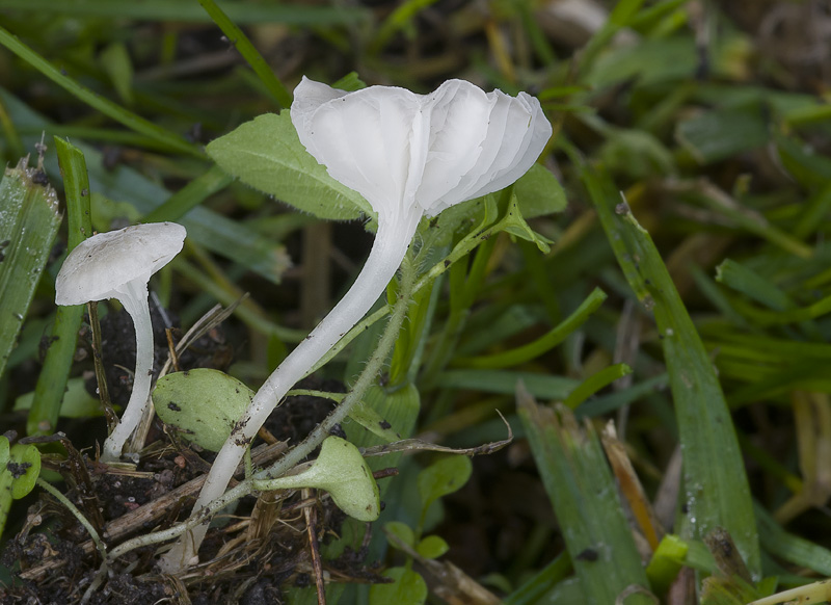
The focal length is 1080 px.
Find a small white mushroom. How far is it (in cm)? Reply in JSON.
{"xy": [401, 193], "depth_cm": 7.0}
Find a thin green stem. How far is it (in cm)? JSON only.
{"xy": [310, 439], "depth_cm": 7.5}
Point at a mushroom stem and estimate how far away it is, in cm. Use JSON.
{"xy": [296, 367], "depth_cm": 7.3}
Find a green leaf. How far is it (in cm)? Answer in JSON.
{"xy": [688, 385], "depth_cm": 9.1}
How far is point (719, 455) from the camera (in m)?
0.09
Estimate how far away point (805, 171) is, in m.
0.12
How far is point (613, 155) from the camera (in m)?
0.12
